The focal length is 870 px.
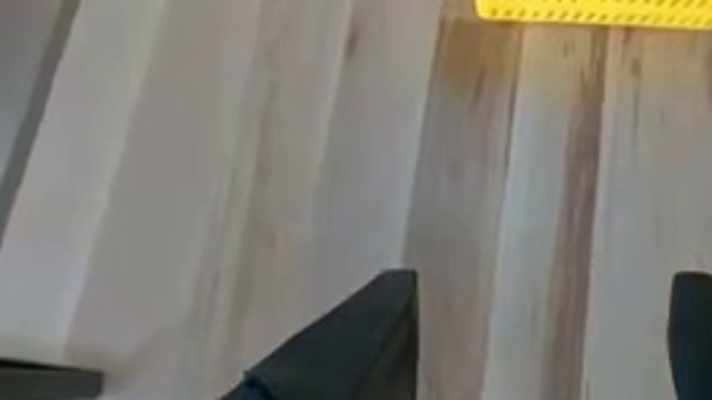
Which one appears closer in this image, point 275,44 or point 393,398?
point 393,398

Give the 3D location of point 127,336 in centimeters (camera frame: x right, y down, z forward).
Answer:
(-9.6, 5.8, 39.3)

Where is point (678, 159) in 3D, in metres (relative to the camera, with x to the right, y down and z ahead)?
(0.161, -0.020, 0.418)

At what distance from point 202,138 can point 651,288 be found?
0.222m

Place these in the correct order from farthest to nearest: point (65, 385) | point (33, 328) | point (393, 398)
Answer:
point (33, 328), point (65, 385), point (393, 398)

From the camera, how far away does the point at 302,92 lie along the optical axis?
0.427 metres

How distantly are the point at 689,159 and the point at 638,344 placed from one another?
0.323ft

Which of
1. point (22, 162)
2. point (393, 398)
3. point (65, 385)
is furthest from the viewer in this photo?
point (65, 385)

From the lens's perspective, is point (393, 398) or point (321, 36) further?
point (321, 36)

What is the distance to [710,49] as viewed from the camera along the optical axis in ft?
1.432

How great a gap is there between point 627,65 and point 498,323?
15.1cm

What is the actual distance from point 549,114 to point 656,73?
2.49 inches

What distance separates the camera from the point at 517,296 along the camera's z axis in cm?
39.8

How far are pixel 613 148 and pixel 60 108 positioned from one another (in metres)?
0.264

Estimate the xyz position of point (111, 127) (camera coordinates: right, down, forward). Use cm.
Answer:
(-11.1, -3.4, 42.2)

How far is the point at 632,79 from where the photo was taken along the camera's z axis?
43.1 centimetres

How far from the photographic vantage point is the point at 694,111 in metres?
0.425

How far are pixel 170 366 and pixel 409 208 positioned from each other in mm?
125

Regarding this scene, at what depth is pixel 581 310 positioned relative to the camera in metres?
0.396

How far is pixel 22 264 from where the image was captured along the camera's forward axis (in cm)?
40.2

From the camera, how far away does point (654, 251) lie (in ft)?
1.326

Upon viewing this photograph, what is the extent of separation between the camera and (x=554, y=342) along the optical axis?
0.391 meters

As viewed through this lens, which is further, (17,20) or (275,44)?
(275,44)
